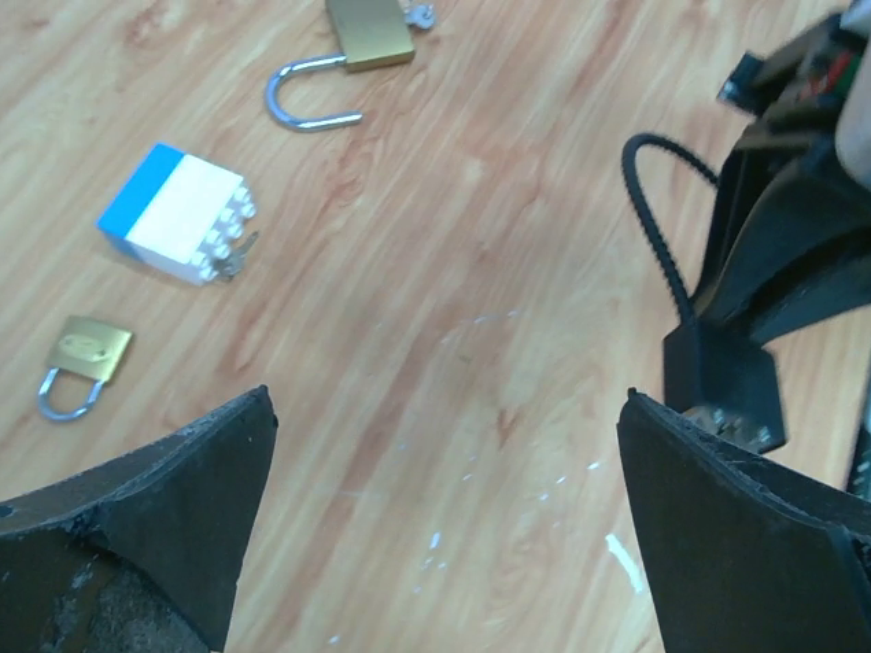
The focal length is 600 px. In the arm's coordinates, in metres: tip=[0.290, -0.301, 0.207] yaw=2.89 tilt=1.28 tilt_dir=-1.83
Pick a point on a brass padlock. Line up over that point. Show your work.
Brass padlock: at (87, 353)
Where the gripper would land: (435, 500)
Offset right in the picture ≈ -0.195 m
Offset up in the picture ≈ 0.072 m
Picture right, in the arm's axes = (cos(yaw), sin(yaw)) = (cos(2.89), sin(2.89)) = (-0.969, 0.249)
Picture up, in the arm's axes = (-sin(yaw), cos(yaw)) = (-0.249, -0.969)
Move = offset right · picture right + offset up · picture up = -0.195 · (-0.969, 0.249) + 0.072 · (-0.249, -0.969) = (0.171, -0.118) m
New position = tip + move = (0.290, -0.301) + (0.171, -0.118) = (0.461, -0.419) m
Length of the move = √(0.171² + (-0.118)²) = 0.208 m
Already lined up (within 0.02 m)? 0.208 ≥ 0.02, so no
